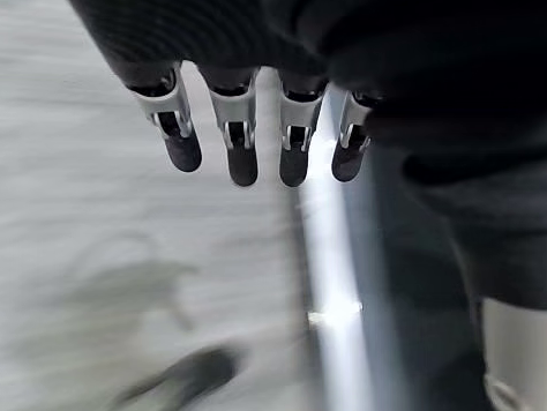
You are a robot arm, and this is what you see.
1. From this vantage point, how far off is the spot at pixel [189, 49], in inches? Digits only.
3.2
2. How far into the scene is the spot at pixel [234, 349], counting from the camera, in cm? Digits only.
54.3
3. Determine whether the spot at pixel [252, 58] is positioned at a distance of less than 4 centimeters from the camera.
No.
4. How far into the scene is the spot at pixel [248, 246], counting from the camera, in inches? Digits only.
23.3
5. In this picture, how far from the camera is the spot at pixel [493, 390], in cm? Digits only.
7.9
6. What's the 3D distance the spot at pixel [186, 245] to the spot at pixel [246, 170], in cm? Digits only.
40.1
